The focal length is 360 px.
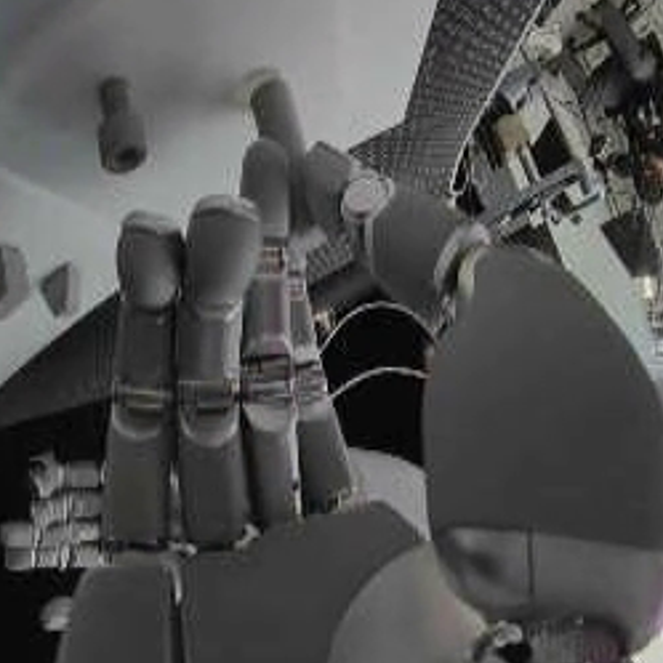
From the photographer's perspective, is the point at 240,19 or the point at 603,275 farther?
the point at 603,275

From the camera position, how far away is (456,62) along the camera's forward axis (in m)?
0.183

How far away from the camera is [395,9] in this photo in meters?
0.117

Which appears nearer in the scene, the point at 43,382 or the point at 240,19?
the point at 240,19

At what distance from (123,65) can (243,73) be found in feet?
0.146

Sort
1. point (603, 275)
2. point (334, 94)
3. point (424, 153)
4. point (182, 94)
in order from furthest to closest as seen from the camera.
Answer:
point (603, 275) > point (424, 153) > point (334, 94) > point (182, 94)

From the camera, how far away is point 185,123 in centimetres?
11.9

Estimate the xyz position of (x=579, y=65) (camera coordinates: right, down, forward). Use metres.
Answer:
(1.472, -1.270, 1.567)

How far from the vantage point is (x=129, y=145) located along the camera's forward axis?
81mm

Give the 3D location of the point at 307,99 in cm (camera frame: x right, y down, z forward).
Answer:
(-1.2, -8.4, 14.8)

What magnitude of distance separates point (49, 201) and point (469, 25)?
0.208 meters

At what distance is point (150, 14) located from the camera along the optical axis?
0.072 metres

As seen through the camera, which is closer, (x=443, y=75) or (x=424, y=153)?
(x=443, y=75)

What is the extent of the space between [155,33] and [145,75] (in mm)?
14

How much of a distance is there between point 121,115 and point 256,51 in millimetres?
50

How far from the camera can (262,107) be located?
0.381ft

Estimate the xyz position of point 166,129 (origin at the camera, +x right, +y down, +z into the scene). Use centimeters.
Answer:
(-6.2, -5.9, 11.6)

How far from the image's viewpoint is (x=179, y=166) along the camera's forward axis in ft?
0.470

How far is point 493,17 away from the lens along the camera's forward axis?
0.498 ft

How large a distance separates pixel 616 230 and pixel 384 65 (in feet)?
9.574

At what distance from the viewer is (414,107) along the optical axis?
0.709 feet

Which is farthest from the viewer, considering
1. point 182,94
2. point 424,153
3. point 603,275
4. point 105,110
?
point 603,275

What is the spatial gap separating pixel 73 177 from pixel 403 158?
25.4 cm
